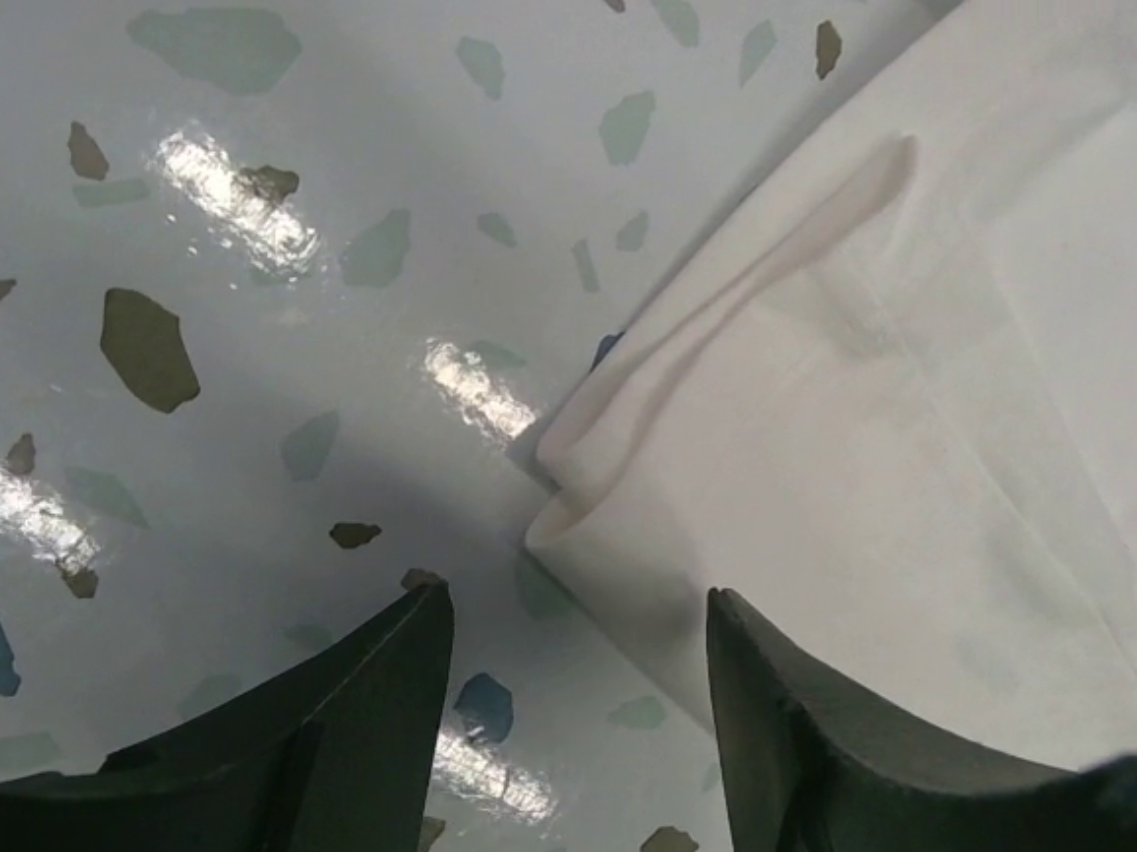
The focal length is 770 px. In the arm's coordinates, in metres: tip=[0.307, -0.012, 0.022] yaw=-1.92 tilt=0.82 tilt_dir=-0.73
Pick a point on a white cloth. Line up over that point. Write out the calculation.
White cloth: pixel (913, 414)
Where the gripper would land: (553, 588)
Offset right in the image ≈ 0.094 m
Offset up in the image ≈ 0.036 m
Image right, in the arm's axes = (cos(yaw), sin(yaw)) = (cos(-1.92), sin(-1.92)) = (-0.342, -0.940)
Image up, in the arm's axes = (-sin(yaw), cos(yaw)) = (0.940, -0.342)
Move = offset right × image right + offset up × image up = 0.094 × (-0.342, -0.940) + 0.036 × (0.940, -0.342) = (0.002, -0.101) m
Goal = tip + move = (0.307, -0.012) + (0.002, -0.101) = (0.309, -0.113) m
Length of the move = √(0.002² + (-0.101)²) = 0.101 m
Lined up already (within 0.02 m)? 0.101 ≥ 0.02, so no
